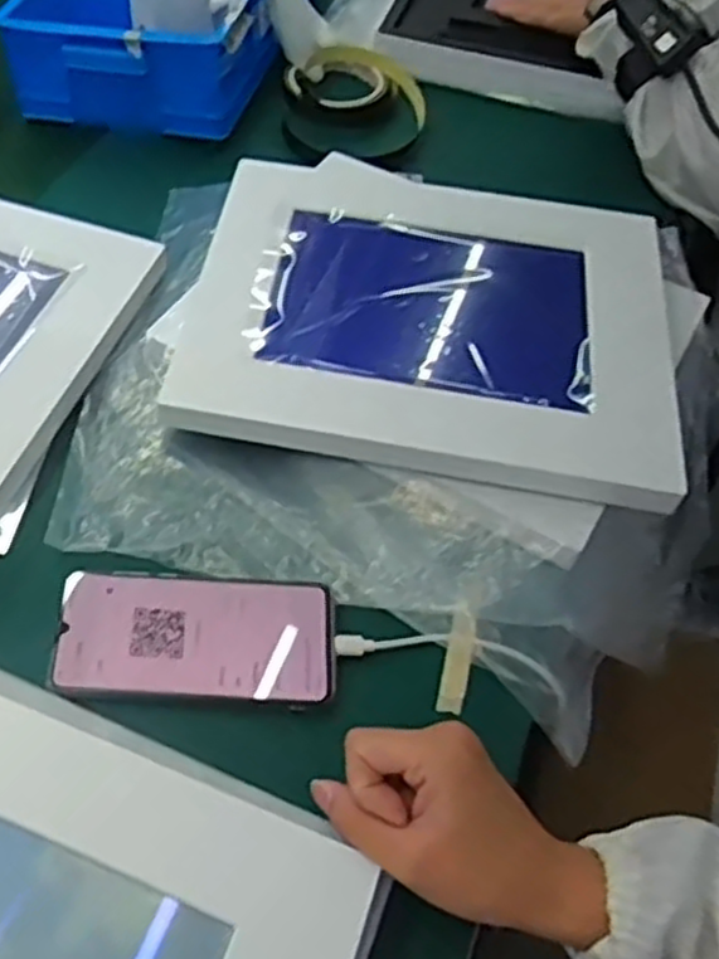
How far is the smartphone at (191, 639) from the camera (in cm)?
48.0
